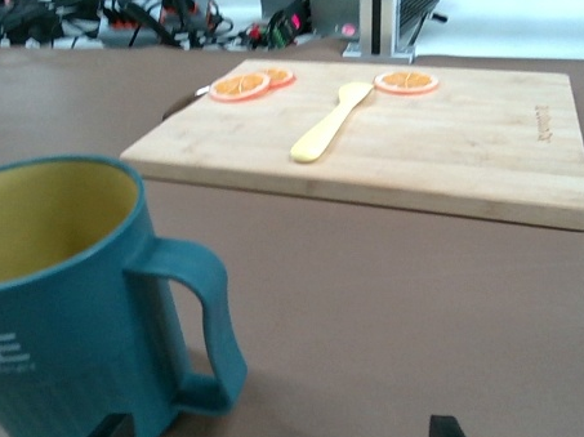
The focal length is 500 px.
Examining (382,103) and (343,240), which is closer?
(343,240)

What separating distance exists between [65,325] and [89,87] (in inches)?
19.69

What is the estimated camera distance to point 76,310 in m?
0.148

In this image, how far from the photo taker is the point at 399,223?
0.312 meters

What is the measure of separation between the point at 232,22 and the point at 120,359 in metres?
0.734

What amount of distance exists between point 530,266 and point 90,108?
1.462 feet

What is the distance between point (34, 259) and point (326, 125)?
240mm

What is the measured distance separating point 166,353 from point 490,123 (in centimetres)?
30.8

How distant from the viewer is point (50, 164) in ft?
0.658

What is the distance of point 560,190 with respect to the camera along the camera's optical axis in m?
0.298

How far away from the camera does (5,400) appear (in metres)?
0.163

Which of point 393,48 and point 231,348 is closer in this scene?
point 231,348

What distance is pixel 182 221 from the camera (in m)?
0.336

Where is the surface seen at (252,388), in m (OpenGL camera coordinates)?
(-0.018, -0.075, -0.217)

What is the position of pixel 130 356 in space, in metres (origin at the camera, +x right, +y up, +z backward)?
(-0.055, -0.047, -0.171)

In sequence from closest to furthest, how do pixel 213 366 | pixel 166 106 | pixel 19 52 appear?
pixel 213 366 < pixel 166 106 < pixel 19 52

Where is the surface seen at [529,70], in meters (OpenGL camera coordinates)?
(0.250, 0.156, -0.525)

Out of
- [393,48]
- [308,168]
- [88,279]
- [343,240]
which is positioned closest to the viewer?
[88,279]

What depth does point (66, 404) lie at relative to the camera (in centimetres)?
16.6

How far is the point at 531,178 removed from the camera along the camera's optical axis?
31.3 cm

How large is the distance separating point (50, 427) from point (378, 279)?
169 mm

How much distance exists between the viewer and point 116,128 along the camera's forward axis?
0.478 meters

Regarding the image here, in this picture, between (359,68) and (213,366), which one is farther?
(359,68)
